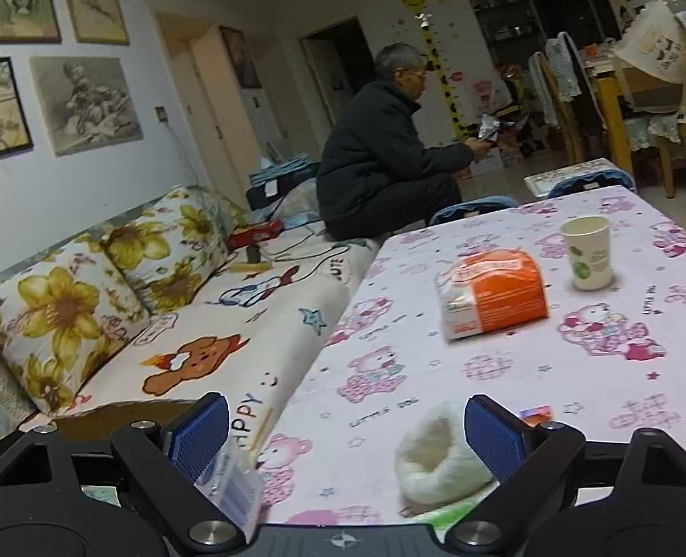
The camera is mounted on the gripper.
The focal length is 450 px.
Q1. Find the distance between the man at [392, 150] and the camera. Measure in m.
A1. 1.252

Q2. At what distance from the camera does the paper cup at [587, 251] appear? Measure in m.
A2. 0.409

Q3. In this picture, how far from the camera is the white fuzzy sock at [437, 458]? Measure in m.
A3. 0.252

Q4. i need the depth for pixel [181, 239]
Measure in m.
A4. 1.285

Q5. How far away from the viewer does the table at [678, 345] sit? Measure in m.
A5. 0.287

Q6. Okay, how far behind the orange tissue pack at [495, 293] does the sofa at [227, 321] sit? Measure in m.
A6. 0.619

